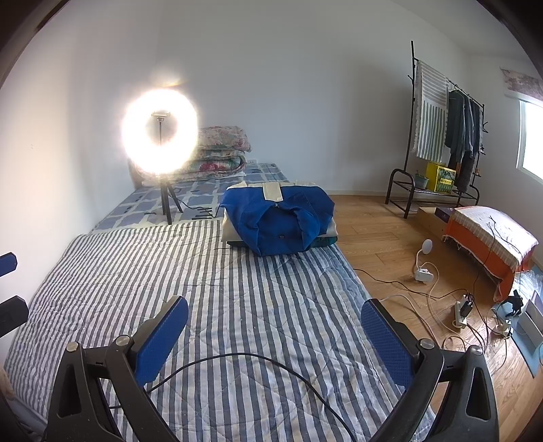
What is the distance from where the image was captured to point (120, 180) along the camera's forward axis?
948mm

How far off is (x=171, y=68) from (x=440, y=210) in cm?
278.6

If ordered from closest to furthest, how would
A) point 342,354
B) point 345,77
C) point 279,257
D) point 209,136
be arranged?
1. point 342,354
2. point 279,257
3. point 209,136
4. point 345,77

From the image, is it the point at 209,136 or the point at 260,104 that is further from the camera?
the point at 260,104

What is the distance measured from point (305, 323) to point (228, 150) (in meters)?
1.065

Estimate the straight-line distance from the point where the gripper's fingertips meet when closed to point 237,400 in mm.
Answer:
246

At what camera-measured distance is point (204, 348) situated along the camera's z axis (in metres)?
0.316

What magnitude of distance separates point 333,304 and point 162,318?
398 millimetres

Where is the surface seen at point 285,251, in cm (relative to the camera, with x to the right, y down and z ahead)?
(3.4, 4.8, 56.2)

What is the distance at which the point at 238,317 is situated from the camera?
385 mm

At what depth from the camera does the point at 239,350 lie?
0.319m

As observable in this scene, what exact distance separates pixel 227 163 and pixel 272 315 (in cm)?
104.1

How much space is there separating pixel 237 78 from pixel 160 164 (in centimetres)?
131.2

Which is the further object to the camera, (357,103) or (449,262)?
(357,103)

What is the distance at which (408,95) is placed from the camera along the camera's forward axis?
1585 mm

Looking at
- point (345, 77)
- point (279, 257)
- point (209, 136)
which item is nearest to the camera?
point (279, 257)

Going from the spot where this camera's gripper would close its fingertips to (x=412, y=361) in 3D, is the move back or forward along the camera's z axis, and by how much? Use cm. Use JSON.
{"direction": "back", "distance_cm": 7.2}

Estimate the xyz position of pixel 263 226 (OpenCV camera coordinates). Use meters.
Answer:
(-0.023, -0.017, 0.548)

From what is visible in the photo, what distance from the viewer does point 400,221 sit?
1.669 m

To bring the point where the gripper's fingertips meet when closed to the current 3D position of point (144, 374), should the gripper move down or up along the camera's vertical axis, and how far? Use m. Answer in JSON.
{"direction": "down", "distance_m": 0.021}

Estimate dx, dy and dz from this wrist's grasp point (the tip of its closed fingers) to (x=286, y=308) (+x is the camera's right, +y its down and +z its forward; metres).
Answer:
(0.028, 0.117, 0.282)

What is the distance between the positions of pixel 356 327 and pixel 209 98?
1.931 m

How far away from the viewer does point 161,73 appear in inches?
51.47

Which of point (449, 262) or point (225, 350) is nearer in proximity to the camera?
point (225, 350)

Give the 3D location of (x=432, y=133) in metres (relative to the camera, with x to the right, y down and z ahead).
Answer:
(1.638, -1.018, 1.502)

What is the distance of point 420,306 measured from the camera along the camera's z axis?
2.679 ft

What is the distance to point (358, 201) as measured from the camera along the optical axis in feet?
6.580
